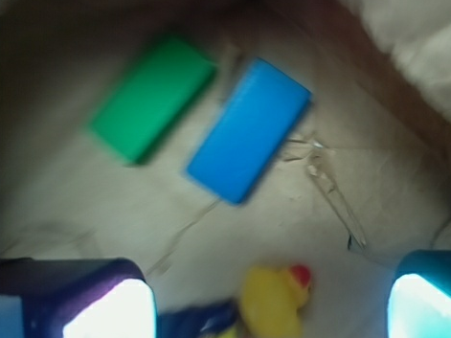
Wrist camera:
If a robot asked for the rightmost of the green block at (152, 96) and the duck picked the green block at (152, 96), did it make a mistake? Answer in JSON.
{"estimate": "yes"}
If y grows downward from the top of the photo, does the blue block at (249, 130) have a smaller y than the duck? Answer in JSON.
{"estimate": "yes"}
If the green block at (152, 96) tows the duck behind it, which way is the pair heading in the image, right or left? Answer in JSON.
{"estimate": "left"}
